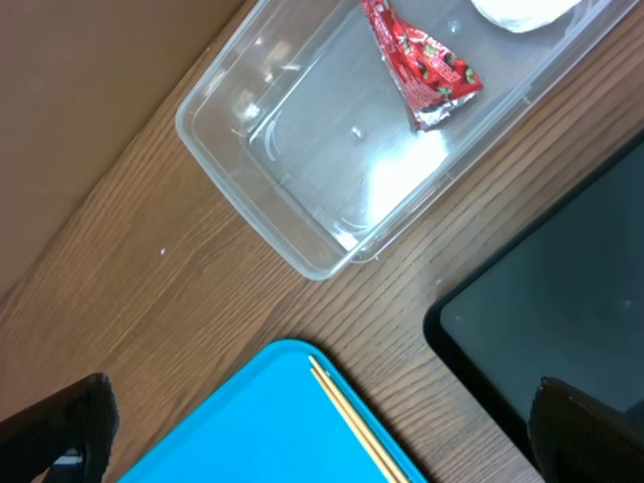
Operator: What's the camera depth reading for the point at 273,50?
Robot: 38cm
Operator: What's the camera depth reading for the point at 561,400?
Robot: 8cm
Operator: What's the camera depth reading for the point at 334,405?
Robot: 42cm
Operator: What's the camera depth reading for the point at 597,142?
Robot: 35cm
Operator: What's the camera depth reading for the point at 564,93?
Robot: 36cm
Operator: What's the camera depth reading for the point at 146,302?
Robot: 49cm
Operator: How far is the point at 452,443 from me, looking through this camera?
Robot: 39cm
